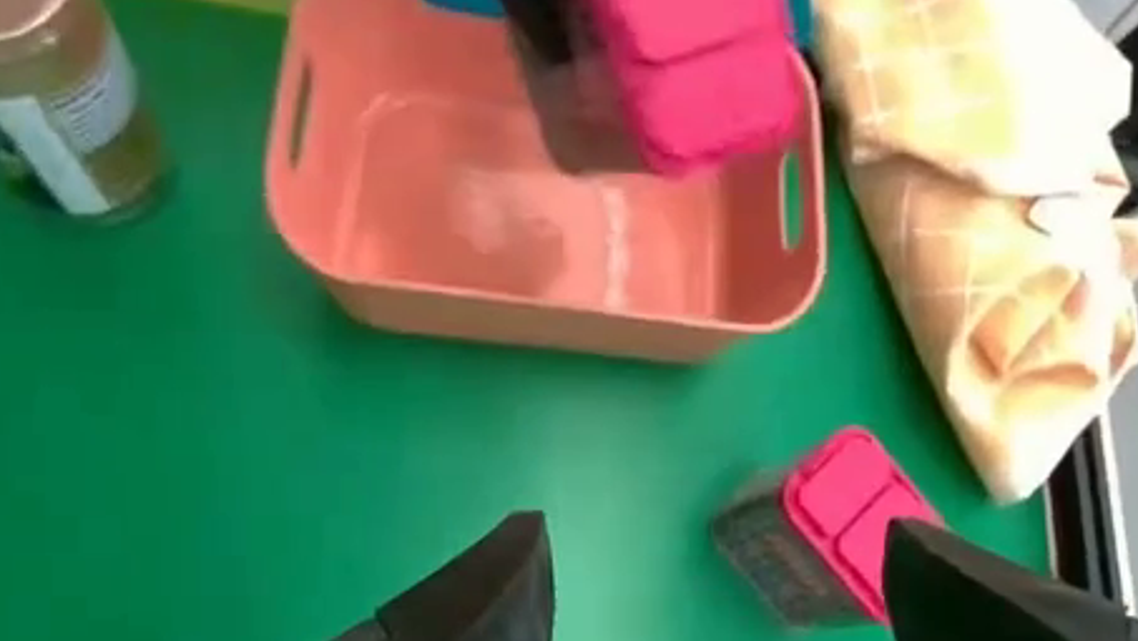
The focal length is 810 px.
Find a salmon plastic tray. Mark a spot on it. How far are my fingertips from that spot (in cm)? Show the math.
Where the fingertips would meet: at (735, 547), depth ≈ 10.9 cm
Salmon plastic tray: at (478, 245), depth ≈ 36.9 cm
Forward = object depth - fingertip depth = 36.9 - 10.9 = 26.0 cm
Right of the fingertips ≈ -9.2 cm
Down from the fingertips ≈ -9.4 cm
Total distance = √(forward² + right² + down²) = √(26.0² + (-9.2)² + (-9.4)²) = 29.1 cm
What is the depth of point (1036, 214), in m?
0.397
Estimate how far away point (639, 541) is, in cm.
35.3
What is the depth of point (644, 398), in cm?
37.1
